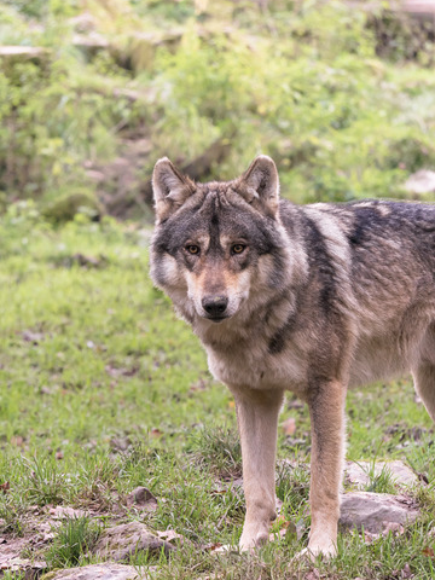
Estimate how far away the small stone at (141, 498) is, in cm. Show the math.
Edges: (125, 499), (156, 499)
Physical size ≈ 19.3 cm
Size in the image = 156 − 125 = 31 px
Focal length ≈ 1700 px
Depth = focal length × physical size ÷ size in the image = 1700 × 19.3 ÷ 31 = 1058.4 cm
